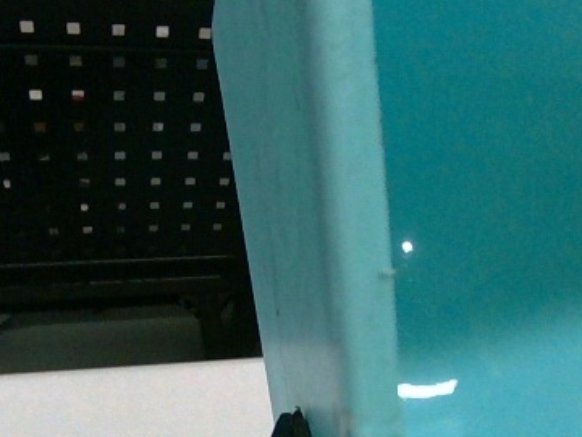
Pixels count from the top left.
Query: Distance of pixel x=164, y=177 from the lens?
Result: 690 millimeters
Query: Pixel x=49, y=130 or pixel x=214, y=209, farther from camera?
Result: pixel x=214, y=209
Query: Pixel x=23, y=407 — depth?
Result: 396 millimeters
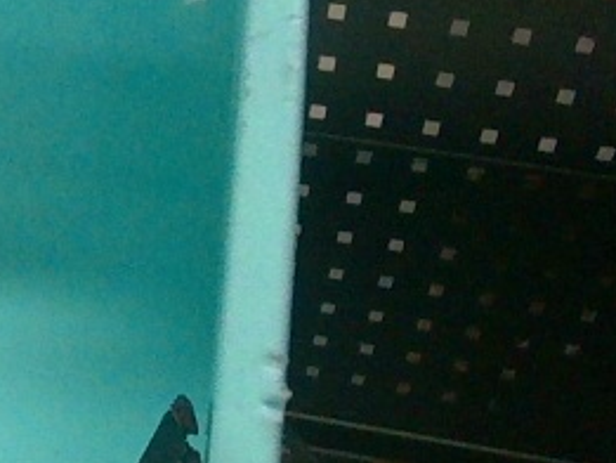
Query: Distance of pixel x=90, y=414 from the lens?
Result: 150 millimeters
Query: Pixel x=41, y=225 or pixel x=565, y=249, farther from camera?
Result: pixel x=565, y=249
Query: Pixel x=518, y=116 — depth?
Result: 626 millimeters
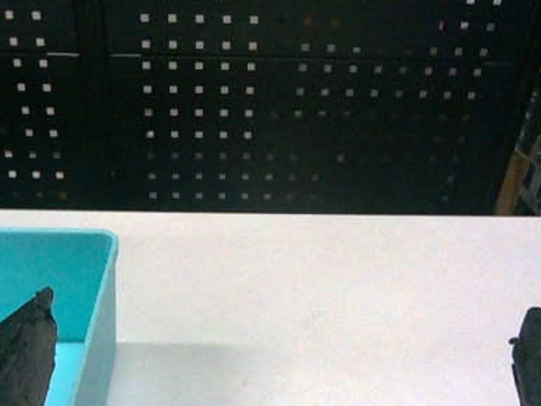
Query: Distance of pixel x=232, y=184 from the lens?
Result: 890 millimeters
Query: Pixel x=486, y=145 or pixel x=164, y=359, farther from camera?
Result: pixel x=486, y=145
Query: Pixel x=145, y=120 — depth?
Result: 817 millimeters
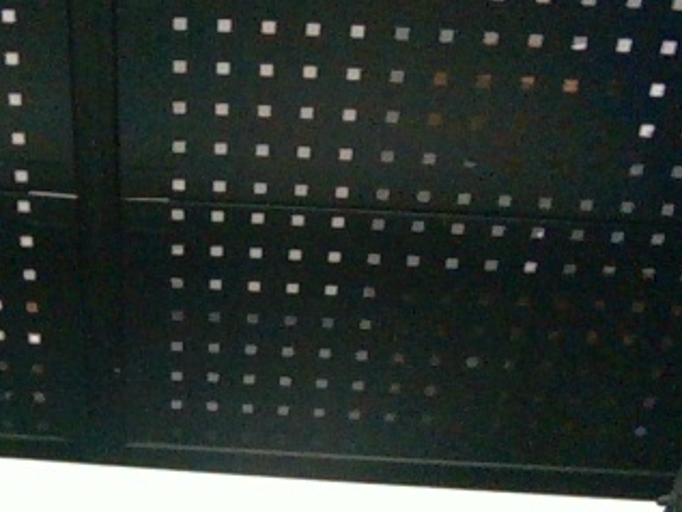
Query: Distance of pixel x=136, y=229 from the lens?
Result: 794 millimeters
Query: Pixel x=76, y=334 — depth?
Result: 837 millimeters
